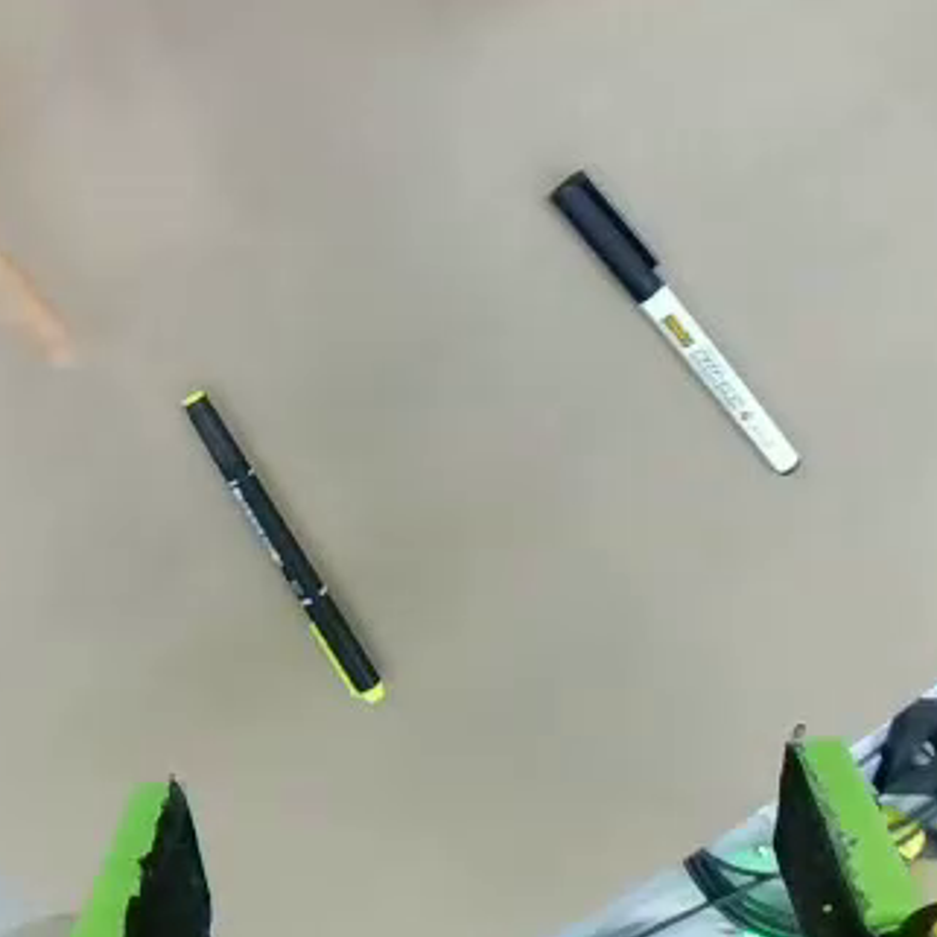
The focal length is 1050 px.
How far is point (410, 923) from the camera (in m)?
0.44
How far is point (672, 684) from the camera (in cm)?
41.6
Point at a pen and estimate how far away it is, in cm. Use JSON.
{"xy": [281, 547], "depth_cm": 38.1}
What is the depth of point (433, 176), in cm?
36.1
